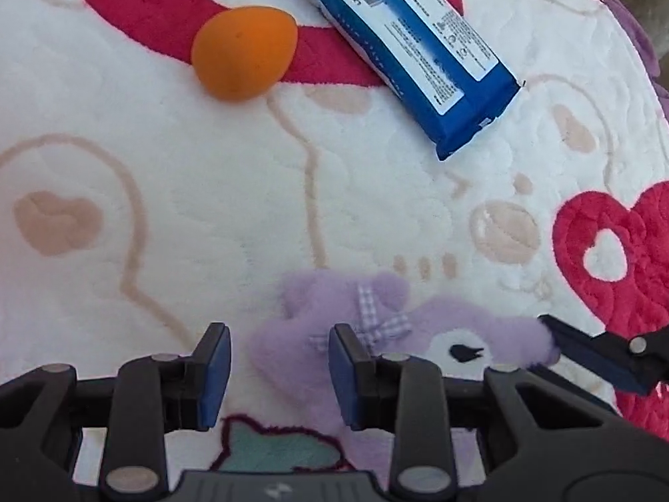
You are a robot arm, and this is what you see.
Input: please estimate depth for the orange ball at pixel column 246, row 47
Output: Around 19.2 cm.
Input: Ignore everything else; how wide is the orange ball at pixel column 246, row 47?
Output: Around 4.4 cm.
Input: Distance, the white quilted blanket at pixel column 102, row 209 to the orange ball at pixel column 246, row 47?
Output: Around 8.7 cm.
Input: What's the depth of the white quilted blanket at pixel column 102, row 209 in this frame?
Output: Around 19.2 cm.
